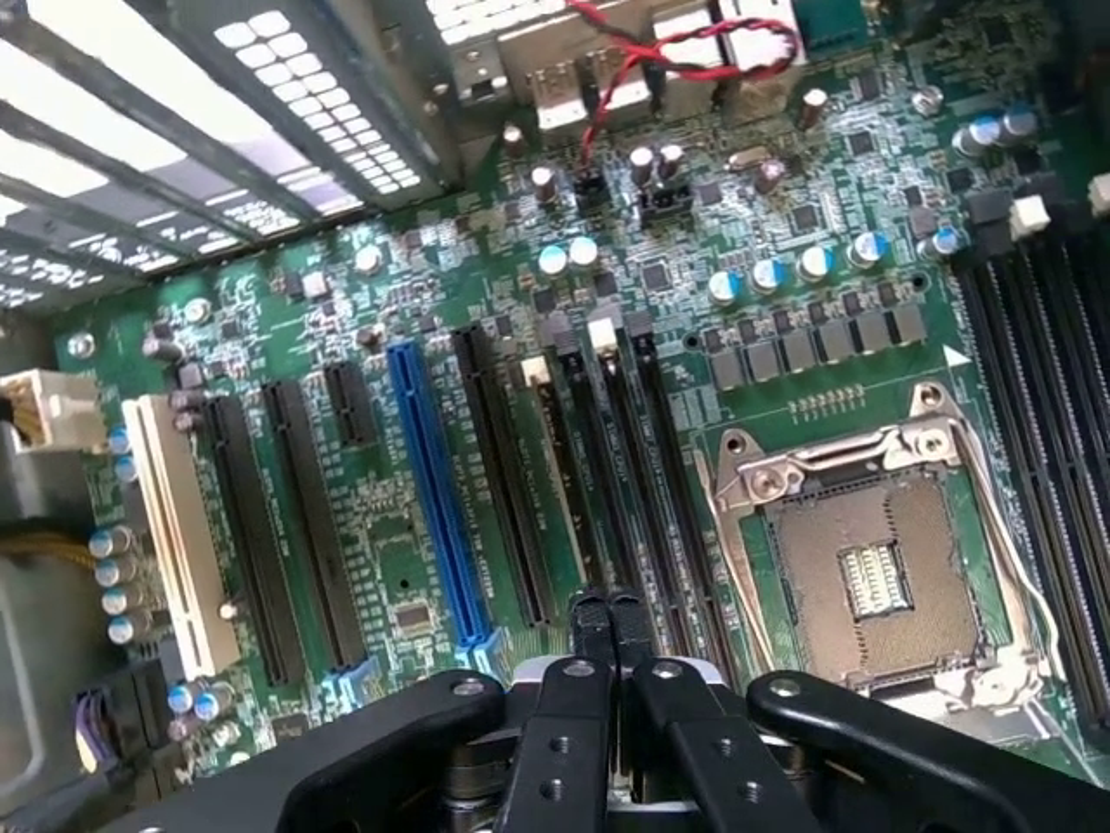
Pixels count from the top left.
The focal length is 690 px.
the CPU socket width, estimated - 4.8 cm.
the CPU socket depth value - 19.5 cm.
